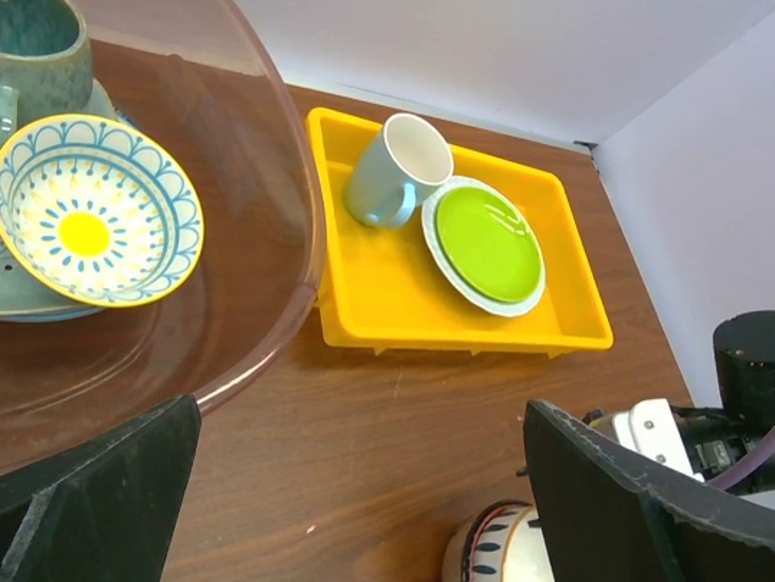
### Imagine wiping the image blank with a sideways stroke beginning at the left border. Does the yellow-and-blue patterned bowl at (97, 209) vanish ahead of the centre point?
yes

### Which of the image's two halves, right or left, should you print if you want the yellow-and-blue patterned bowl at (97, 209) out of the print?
right

